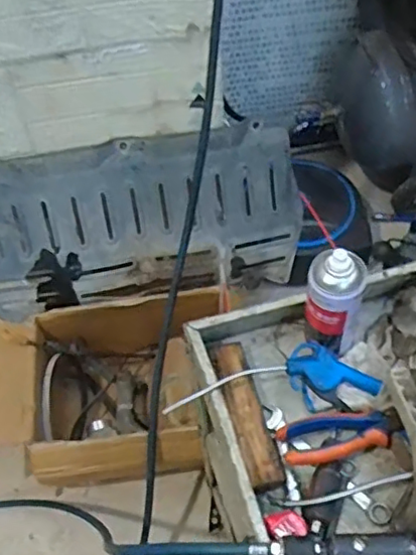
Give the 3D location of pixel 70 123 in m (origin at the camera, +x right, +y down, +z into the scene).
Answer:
(-0.276, -0.306, 1.290)

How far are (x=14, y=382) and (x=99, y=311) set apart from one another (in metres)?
0.238

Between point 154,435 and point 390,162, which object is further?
point 390,162

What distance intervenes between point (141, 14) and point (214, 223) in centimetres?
46.1

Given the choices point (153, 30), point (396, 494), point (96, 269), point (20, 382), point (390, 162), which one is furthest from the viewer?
point (390, 162)

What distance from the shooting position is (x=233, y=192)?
4.655ft

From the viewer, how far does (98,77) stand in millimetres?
1234

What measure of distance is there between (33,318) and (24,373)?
5.46 inches

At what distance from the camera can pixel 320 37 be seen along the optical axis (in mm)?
1847

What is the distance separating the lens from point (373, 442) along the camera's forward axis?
713mm

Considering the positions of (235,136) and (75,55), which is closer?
(75,55)

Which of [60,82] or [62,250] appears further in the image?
[62,250]

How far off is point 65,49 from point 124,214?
0.353 meters

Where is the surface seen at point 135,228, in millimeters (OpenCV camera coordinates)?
(-163, -109, 1419)

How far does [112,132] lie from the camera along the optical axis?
1.334 m

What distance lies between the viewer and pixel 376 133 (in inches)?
63.41

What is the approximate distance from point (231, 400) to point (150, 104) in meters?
0.740

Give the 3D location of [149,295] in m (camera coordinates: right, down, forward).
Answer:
(-0.134, 0.043, 1.439)

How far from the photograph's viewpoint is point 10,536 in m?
1.341

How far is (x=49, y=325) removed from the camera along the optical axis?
54.46 inches

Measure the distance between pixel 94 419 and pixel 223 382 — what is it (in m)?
0.813

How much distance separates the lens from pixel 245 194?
4.700 ft

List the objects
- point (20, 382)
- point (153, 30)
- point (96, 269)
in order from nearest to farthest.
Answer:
point (153, 30), point (20, 382), point (96, 269)
